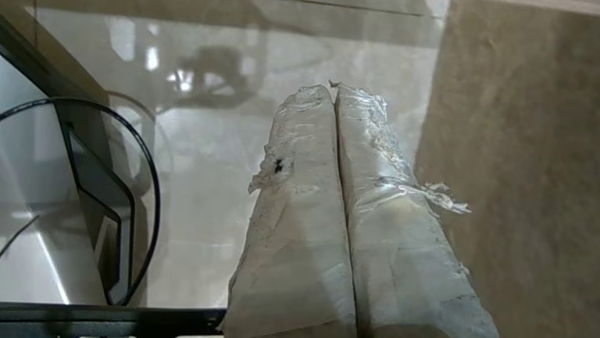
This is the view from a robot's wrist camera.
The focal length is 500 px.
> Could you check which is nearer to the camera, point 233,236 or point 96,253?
Point 96,253
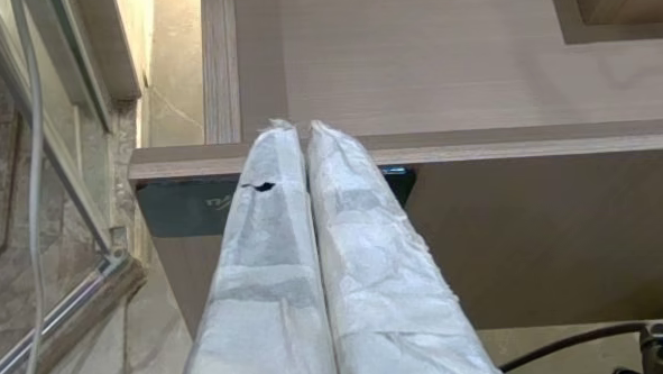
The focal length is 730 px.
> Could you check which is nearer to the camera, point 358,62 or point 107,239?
Point 358,62
